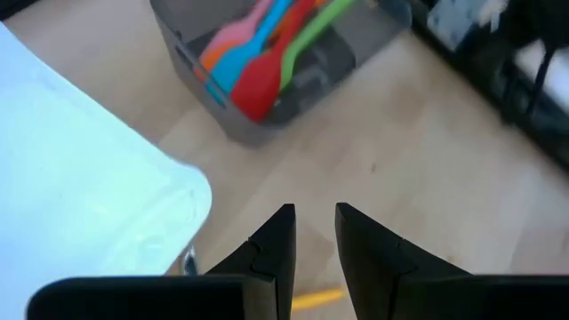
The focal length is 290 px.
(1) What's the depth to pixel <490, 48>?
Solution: 34.8 centimeters.
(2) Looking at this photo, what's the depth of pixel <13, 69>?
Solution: 22.5 centimeters.
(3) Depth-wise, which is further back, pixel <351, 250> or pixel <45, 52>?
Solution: Pixel <45, 52>.
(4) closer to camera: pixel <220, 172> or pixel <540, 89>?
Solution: Pixel <220, 172>.
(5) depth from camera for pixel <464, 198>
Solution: 33.0 centimeters.
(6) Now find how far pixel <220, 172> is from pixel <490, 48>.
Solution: 35.3 centimeters.
